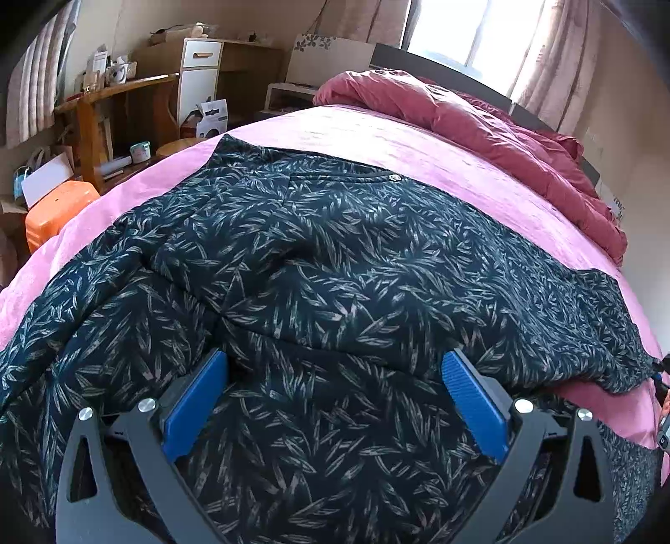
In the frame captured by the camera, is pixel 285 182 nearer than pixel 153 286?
No

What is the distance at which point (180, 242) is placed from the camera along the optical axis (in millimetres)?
121

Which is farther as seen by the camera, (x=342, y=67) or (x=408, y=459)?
(x=342, y=67)

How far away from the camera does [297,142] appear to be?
328 millimetres

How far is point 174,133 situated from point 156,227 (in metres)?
1.21

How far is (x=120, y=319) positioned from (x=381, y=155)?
1.254 ft

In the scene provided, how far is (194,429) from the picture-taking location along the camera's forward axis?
2.71 inches

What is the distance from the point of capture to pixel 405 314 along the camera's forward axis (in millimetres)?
115

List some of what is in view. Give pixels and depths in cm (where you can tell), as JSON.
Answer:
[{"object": "wooden desk", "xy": [88, 132]}, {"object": "pink bed sheet", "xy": [377, 138], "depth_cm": 43.7}, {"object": "white cabinet", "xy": [197, 80], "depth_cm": 84.0}, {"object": "orange plastic stool", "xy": [55, 214]}, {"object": "red duvet", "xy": [482, 126], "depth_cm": 73.0}]

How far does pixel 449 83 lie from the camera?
113.0 centimetres

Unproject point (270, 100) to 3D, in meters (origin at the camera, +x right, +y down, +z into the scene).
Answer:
(-0.404, -1.138, 1.293)

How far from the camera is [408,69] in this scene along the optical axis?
114.7 centimetres

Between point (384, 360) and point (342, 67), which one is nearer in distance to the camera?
point (384, 360)

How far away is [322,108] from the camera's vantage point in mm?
604

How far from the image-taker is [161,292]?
0.354 feet

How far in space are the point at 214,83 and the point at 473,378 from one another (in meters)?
1.57

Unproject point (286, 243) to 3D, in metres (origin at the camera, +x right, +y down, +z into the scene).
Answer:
(-0.025, -0.019, 0.131)

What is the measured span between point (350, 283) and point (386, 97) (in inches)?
36.84
